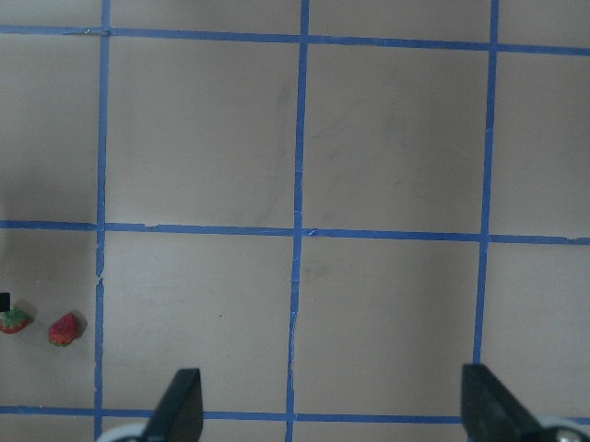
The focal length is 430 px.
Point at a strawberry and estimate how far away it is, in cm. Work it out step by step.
Location: (64, 331)
Edge pixels: (56, 322), (72, 341)
Span in pixels = sqrt((72 - 56)^2 + (341 - 322)^2) = 25 px
Actual span: about 2.9 cm
Depth = focal length * actual span / span in pixels = 430 * 2.9 / 25 = 49.9 cm
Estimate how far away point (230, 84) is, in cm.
52.2
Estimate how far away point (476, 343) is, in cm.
54.1
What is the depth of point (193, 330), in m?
0.532
